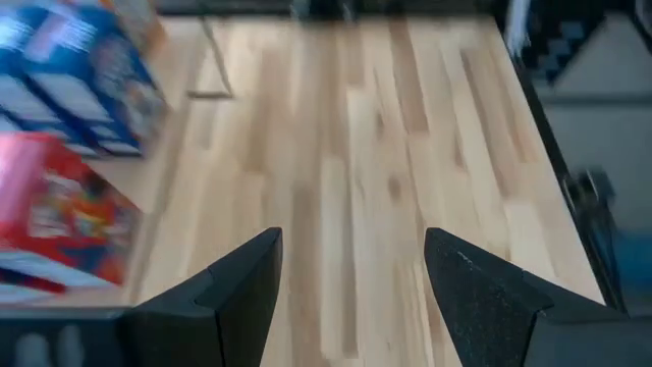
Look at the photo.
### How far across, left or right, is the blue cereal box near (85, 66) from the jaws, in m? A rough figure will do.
Maybe 0.19 meters left.

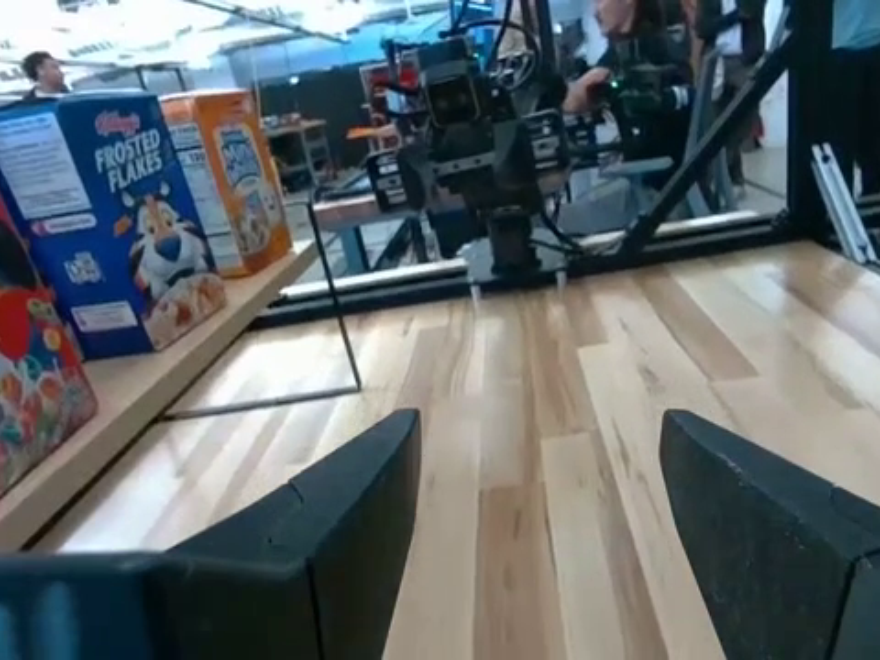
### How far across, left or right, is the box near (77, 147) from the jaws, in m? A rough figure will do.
Maybe 0.20 meters left.

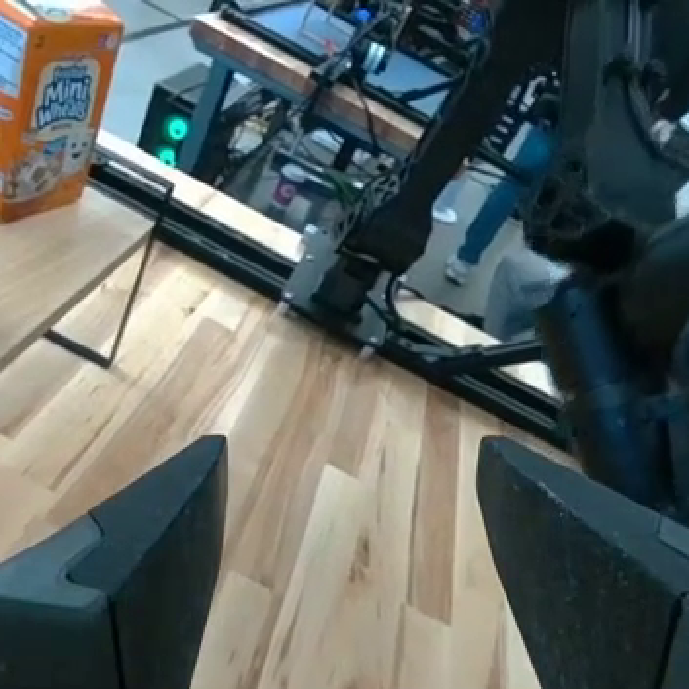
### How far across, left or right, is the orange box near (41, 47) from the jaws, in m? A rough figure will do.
Maybe 0.15 meters left.

